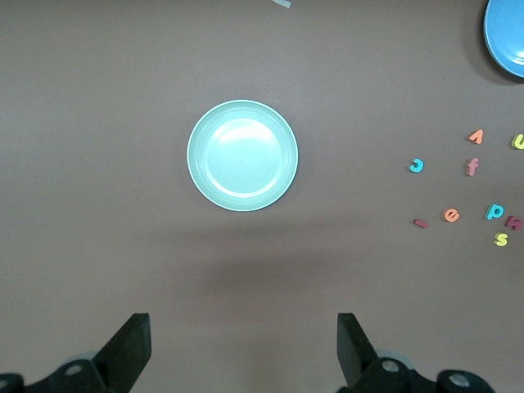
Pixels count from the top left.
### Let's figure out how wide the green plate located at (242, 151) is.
Probably around 19.6 cm.

